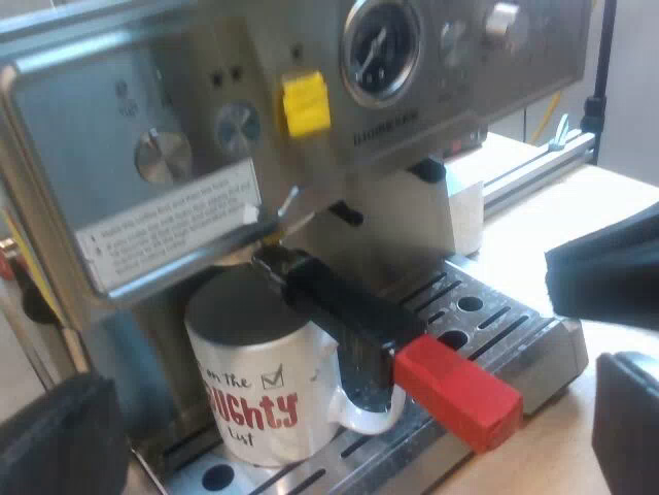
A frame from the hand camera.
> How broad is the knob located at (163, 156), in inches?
0.8 in
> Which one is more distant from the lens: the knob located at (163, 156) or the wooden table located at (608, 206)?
the wooden table
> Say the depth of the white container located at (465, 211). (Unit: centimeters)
59.0 cm
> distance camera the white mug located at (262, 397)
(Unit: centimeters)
33.6 cm
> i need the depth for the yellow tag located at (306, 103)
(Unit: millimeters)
239 mm
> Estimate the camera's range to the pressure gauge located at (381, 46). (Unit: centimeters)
26.1 cm
